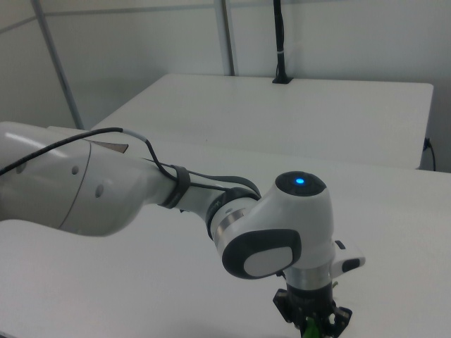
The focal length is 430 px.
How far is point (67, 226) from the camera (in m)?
0.479
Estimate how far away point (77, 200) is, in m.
0.462
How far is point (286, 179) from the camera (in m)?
0.598
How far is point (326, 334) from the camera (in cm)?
74.1
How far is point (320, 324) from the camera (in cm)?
72.4
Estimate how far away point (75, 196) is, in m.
0.461
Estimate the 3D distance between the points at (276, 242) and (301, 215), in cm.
5.0
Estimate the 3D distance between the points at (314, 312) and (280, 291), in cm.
7.9
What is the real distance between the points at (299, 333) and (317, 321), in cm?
7.9
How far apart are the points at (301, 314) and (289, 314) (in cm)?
5.1
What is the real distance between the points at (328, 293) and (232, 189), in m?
0.226
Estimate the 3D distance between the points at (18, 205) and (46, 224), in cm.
4.3
